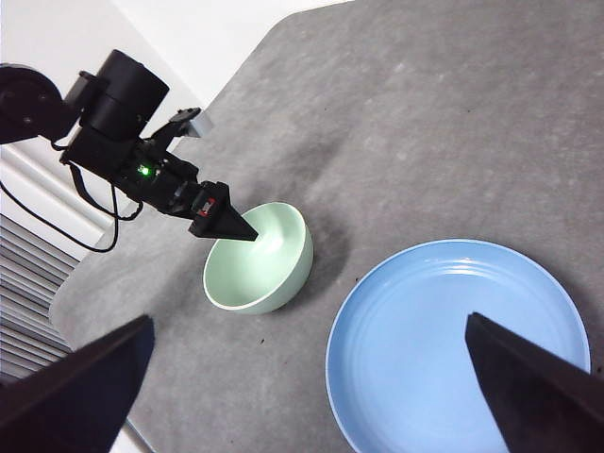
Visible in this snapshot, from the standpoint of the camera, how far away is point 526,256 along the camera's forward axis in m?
0.34

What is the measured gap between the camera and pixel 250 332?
0.47 m

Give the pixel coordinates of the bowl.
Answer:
(260,256)

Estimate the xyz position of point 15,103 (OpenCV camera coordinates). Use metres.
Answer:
(-0.229, -0.095, 0.332)

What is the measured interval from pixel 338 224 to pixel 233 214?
0.12m

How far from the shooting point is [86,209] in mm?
1375

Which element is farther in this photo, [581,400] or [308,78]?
[308,78]

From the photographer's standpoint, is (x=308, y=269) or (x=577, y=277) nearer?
(x=577, y=277)

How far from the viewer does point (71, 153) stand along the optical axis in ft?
1.23

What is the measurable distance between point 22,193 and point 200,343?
3.490ft

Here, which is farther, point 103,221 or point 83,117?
point 103,221

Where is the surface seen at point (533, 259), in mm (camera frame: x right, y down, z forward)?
(188, 28, 358)

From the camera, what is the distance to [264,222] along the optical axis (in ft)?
1.73

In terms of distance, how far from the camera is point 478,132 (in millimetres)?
466

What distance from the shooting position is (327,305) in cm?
43.9

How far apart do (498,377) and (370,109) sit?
1.740 ft

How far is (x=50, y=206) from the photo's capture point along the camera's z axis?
4.300ft

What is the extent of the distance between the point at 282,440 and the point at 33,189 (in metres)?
1.23
